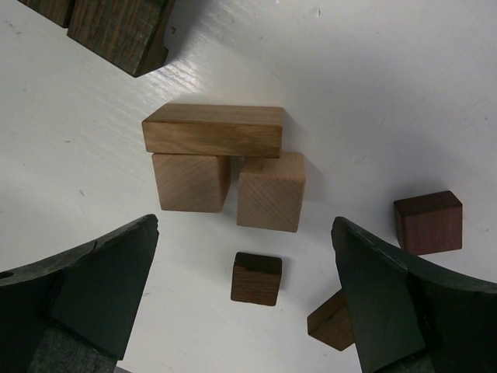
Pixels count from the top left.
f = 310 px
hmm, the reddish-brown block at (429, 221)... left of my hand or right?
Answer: Going by the photo, right.
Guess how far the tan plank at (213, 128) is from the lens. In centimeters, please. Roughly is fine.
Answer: Somewhere near 13 cm.
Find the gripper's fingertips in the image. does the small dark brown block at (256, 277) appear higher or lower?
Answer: In the image, the small dark brown block at (256, 277) appears lower than the gripper's fingertips.
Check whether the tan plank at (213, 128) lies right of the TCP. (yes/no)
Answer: No.
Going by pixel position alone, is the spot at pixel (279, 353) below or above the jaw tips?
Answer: In the photo, the spot at pixel (279, 353) is below the jaw tips.
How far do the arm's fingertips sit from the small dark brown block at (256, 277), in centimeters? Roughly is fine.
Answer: Something like 5 cm.
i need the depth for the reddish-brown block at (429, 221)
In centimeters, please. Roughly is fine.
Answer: It's roughly 16 cm from the lens.
